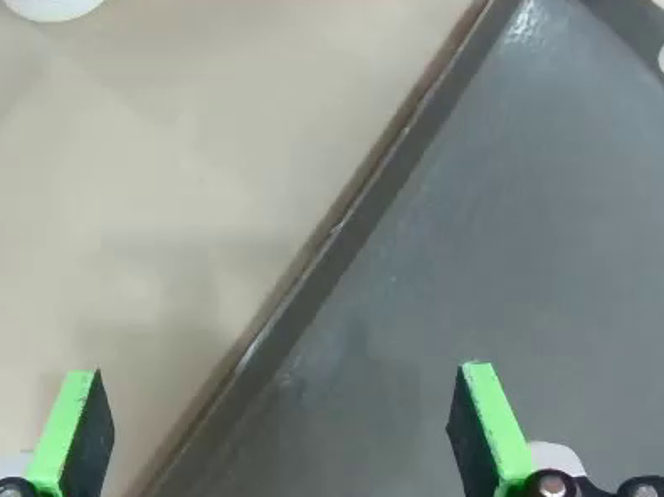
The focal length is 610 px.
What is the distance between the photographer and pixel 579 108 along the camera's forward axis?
11.46 inches

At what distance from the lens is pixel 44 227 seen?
0.229 metres

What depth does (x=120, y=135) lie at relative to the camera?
23.9cm

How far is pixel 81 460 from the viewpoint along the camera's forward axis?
0.109m

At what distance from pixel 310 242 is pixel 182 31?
108 millimetres

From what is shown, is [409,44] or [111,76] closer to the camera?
[111,76]

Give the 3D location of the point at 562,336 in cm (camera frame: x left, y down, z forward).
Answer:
(-11.1, 4.3, 27.9)

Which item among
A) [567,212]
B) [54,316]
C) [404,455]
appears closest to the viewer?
[54,316]

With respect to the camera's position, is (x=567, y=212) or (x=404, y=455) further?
(x=567, y=212)

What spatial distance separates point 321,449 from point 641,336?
0.176 meters

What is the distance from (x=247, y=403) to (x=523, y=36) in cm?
22.0

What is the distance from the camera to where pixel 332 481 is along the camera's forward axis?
24.8 centimetres

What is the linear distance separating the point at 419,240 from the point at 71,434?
0.605 feet

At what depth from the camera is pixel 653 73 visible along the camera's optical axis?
0.306m

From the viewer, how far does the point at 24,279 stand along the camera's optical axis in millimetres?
226

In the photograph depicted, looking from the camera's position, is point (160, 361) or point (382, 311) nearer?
point (160, 361)

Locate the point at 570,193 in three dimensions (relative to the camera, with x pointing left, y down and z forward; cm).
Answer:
(-11.8, -2.6, 28.6)

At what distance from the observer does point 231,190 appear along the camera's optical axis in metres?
0.249

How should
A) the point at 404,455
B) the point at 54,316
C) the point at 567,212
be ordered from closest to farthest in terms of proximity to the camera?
1. the point at 54,316
2. the point at 404,455
3. the point at 567,212

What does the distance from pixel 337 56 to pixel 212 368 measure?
0.479 feet

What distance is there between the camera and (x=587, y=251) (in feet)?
0.938

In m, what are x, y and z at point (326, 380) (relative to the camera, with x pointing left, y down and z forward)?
(0.002, 0.055, 0.250)

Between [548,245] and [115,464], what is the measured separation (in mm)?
218
